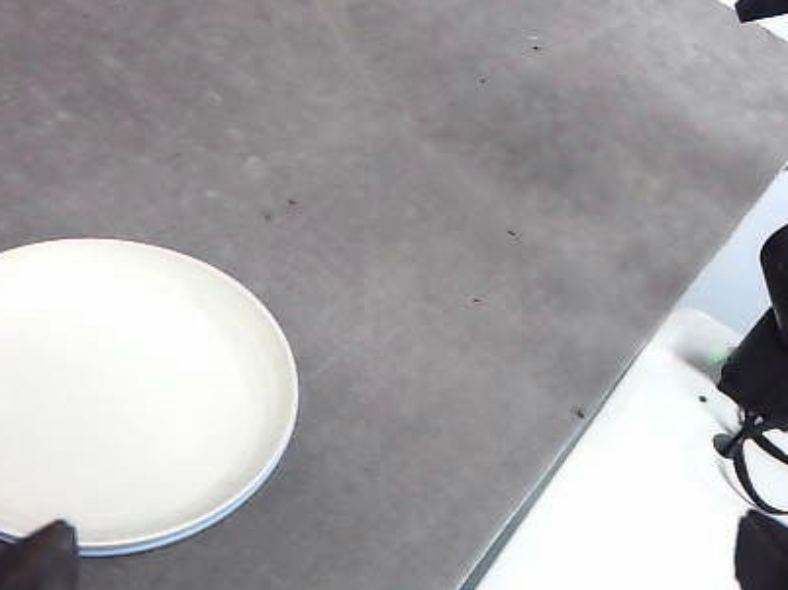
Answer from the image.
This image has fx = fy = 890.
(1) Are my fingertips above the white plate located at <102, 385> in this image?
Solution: no
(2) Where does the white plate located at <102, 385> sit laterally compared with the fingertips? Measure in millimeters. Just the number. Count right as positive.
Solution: -174
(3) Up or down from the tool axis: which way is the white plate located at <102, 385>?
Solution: down
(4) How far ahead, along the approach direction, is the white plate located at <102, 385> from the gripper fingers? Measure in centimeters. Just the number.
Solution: 35.2
